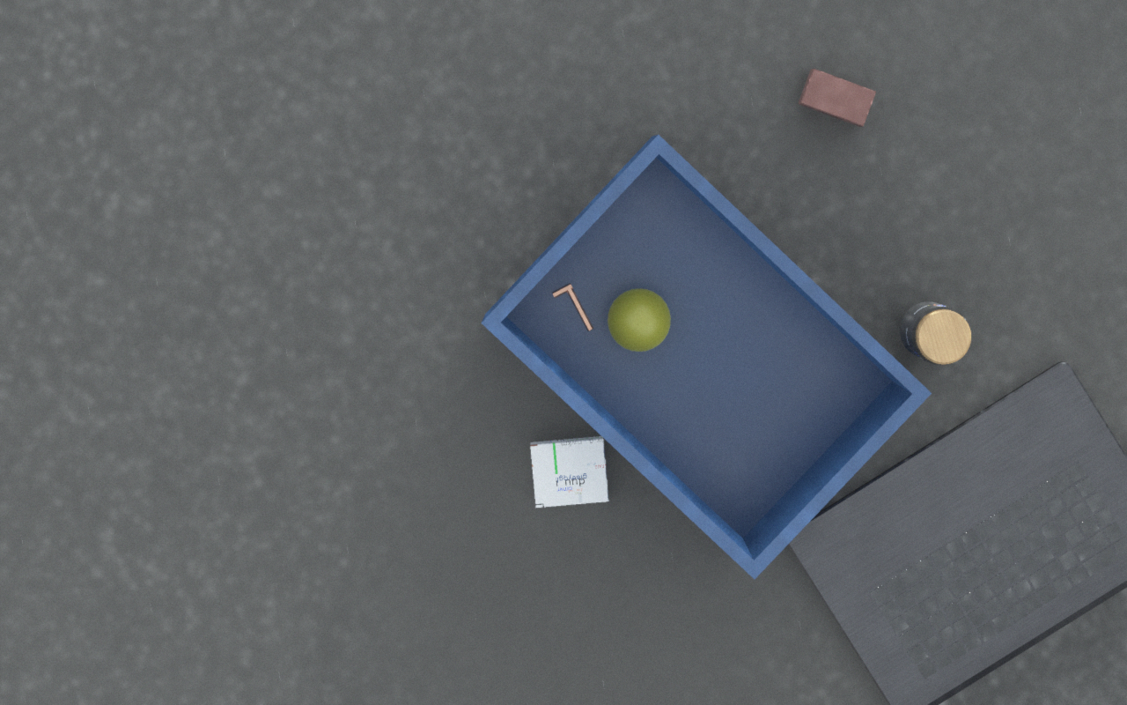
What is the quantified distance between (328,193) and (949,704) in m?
0.859

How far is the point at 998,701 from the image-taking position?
293.4cm

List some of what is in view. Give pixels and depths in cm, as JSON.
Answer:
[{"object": "box", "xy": [569, 471], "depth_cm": 294.5}, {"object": "block", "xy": [836, 97], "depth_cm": 291.3}]

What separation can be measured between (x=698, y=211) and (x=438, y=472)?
0.394m

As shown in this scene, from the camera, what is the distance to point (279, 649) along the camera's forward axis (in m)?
2.985

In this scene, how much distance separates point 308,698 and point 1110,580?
2.860 ft

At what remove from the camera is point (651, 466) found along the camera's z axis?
2.802m

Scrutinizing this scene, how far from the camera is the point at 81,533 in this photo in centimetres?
297.5

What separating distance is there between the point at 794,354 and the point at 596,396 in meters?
0.216

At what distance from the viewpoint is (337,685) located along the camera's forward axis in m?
2.988

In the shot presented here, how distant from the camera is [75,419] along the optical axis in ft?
9.734

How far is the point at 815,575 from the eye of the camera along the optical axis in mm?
2970

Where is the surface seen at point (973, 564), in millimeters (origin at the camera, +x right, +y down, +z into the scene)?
(439, 227, 2969)

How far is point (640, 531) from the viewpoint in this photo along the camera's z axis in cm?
297.8

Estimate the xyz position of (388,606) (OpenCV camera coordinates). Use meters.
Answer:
(-0.188, 0.273, 2.982)
